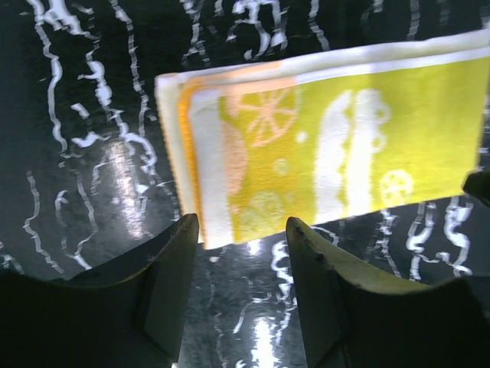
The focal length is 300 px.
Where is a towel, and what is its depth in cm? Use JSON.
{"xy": [322, 137], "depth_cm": 22.0}
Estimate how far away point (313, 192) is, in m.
0.231
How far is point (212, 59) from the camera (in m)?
0.209
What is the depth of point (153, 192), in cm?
22.7
